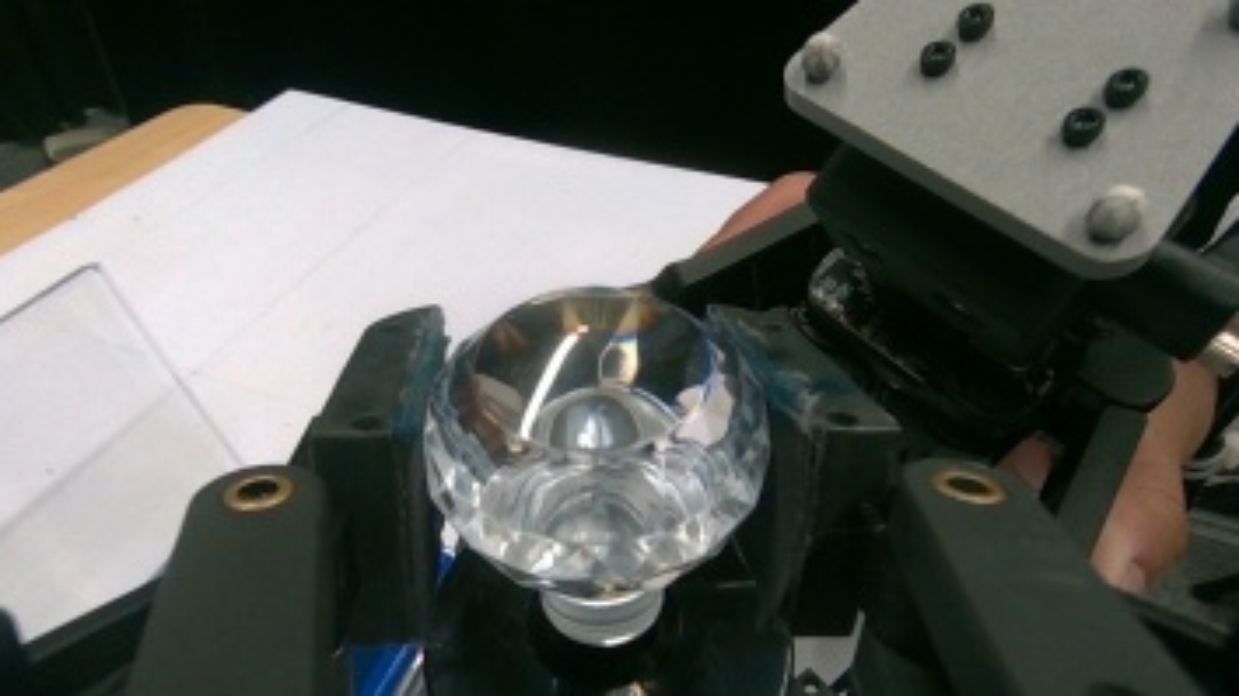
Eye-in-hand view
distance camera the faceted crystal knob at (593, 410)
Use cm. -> 8.9
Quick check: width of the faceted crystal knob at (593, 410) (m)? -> 0.039
